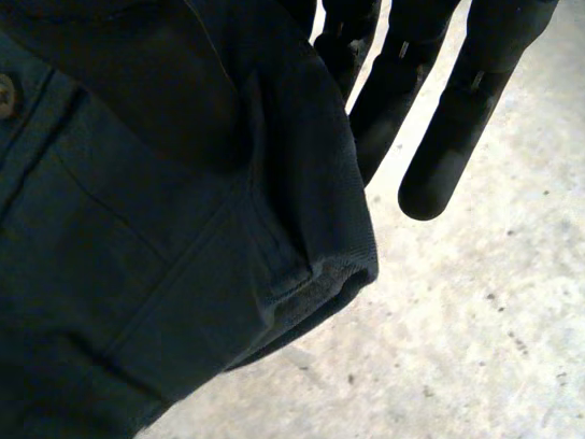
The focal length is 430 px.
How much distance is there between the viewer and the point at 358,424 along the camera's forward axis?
53.3 cm

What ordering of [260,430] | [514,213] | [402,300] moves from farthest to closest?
[514,213], [402,300], [260,430]

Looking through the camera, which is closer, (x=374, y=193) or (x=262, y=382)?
(x=262, y=382)

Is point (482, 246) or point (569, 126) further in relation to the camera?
point (569, 126)

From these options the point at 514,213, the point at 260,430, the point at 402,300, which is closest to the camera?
the point at 260,430

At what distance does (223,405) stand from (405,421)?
23.5 cm

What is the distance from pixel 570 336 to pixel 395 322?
297 millimetres

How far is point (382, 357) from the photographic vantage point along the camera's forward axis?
1.884 ft

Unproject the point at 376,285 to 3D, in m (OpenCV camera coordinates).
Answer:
(0.122, 0.096, 0.616)

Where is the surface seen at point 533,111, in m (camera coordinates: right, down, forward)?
(0.499, -0.223, 0.859)

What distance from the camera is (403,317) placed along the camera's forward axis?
1.983 feet

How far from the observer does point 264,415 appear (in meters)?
0.513

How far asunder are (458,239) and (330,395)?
32.3 cm

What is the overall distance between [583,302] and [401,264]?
32.4cm

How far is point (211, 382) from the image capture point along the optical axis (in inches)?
20.27

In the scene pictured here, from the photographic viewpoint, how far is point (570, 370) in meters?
0.631

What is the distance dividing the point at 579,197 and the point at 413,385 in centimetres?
51.0

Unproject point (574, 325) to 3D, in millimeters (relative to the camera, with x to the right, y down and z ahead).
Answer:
(447, 168, 666)

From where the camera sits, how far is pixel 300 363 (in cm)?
54.8

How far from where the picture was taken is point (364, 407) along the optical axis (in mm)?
543

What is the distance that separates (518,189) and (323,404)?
0.519 m

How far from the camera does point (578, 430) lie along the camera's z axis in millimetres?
594
